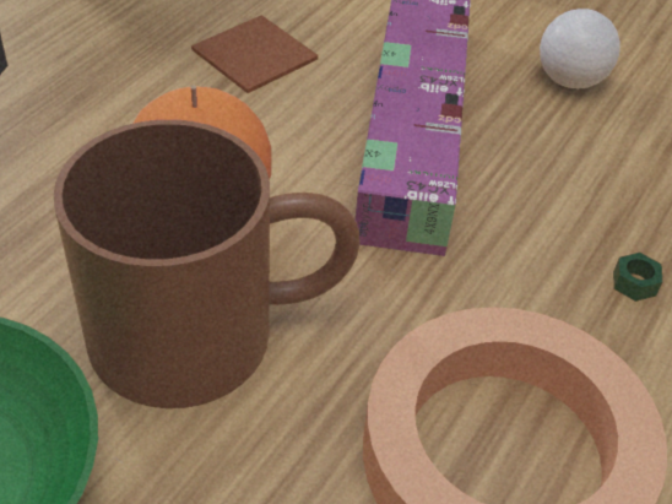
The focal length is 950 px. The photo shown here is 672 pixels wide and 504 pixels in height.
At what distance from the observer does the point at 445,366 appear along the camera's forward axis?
38.2cm

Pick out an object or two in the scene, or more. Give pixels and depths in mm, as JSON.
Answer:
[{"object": "box", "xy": [416, 118], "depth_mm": 460}, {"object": "mug", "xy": [190, 302], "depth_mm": 336}, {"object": "tile", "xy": [254, 53], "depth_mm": 543}]

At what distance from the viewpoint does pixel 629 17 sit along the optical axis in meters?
0.595

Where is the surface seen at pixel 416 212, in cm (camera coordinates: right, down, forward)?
(3.6, -1.8, 42.8)

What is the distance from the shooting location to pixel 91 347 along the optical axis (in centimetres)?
37.6

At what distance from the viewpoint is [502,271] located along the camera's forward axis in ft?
1.451

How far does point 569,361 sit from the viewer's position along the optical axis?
378mm

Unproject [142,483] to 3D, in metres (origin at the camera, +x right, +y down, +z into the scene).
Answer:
(-0.073, 0.087, 0.357)

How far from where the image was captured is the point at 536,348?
383 millimetres

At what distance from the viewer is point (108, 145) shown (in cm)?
36.5

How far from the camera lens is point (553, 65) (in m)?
0.522
